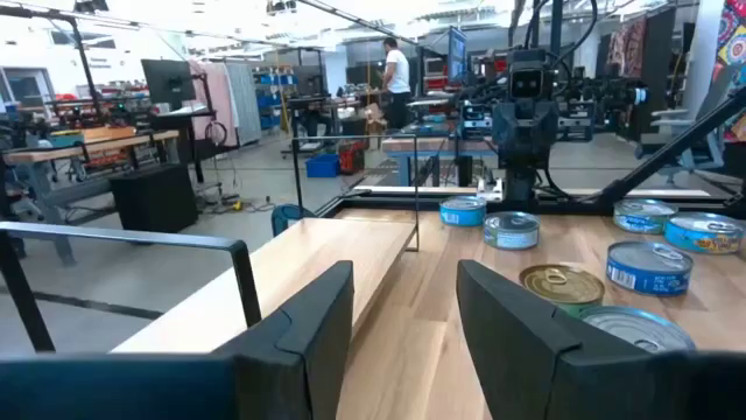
[INFO] more distant of the blue-labelled tuna tin at (x=648, y=267) / the silver-lidded tin at (x=511, y=226): silver-lidded tin
[INFO] estimated width of the silver-lidded tin at (x=511, y=226) (mm): 78
